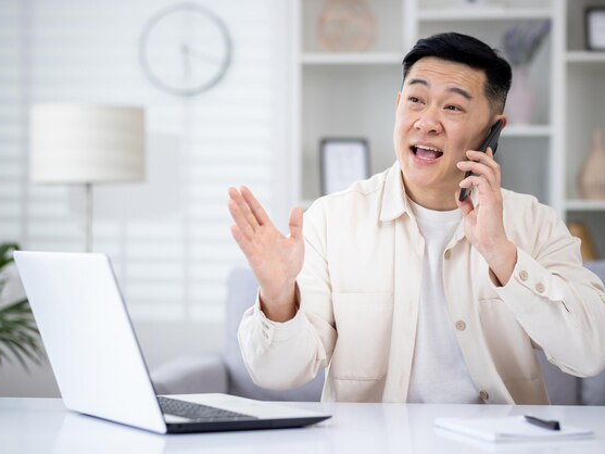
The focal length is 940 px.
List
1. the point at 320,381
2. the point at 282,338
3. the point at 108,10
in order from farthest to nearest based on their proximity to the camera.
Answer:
the point at 108,10 > the point at 320,381 > the point at 282,338

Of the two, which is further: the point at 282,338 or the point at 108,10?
the point at 108,10

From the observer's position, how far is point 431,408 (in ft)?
4.82

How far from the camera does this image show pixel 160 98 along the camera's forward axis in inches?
165

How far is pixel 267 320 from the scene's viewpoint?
1.58 m

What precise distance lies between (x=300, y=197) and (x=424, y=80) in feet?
6.51

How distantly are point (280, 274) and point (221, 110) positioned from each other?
2.75 m

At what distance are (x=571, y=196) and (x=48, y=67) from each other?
2368 millimetres

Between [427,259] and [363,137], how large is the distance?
7.09ft

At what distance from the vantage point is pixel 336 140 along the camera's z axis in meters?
3.94

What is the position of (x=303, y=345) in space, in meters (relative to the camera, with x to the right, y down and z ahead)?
(0.00, 0.21, 1.65)

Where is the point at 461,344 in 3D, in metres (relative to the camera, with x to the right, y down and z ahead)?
(0.31, 0.23, 1.82)

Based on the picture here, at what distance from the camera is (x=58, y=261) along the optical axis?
128 cm

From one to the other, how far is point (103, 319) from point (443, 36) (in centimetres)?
103

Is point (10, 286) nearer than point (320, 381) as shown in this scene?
No

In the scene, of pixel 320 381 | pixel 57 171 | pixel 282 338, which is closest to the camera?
pixel 282 338

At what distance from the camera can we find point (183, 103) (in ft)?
13.7

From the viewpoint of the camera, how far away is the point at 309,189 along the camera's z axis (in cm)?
407

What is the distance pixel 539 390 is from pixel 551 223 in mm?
342

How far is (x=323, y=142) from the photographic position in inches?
155

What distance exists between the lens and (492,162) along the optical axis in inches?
65.4

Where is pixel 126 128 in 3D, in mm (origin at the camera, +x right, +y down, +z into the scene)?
(-674, -376, 3605)
